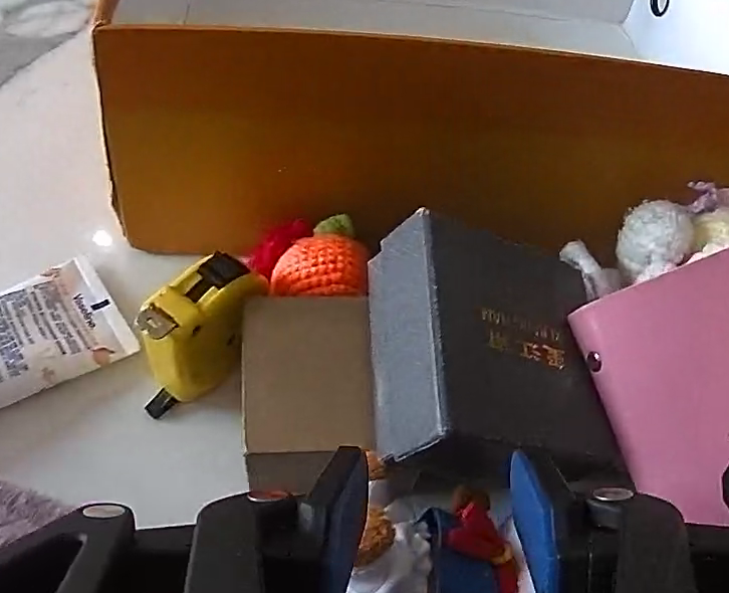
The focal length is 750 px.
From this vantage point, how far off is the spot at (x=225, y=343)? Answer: The z-distance from the camera to the spot at (x=225, y=343) is 26 centimeters.
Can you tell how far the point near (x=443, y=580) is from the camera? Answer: The camera is separated from the point near (x=443, y=580) by 20 centimeters.
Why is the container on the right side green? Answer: It's actually pink, not green.
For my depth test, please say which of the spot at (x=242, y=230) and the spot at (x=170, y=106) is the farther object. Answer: Comparing how far the spot at (x=242, y=230) and the spot at (x=170, y=106) are from the camera, the farther is the spot at (x=242, y=230).
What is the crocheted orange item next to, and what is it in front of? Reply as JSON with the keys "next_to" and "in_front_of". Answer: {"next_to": "yellow tape measure", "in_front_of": "large orange-brown box"}
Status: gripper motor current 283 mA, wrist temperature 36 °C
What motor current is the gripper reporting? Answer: The gripper is reporting a motor current of 283 mA.
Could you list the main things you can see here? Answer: I can see a large orange-brown box, a yellow tape measure, a white tube, a crocheted orange item, a brown box, a dark grey box, a pink container with soft toys by it, some small figures and black gripper fingers.
